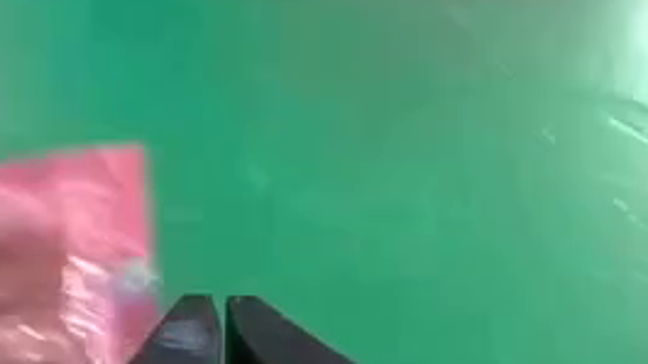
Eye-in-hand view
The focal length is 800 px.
Looking at this photo, what's the depth of point 607,128?
6.7 in
i need the depth for point 213,3
7.1 in
Farther one, point 570,257 or point 25,309?
Point 570,257
Determine whether point 67,213 or point 397,172 is closer to the camera.
Point 67,213
Estimate depth: point 546,167.
6.3 in
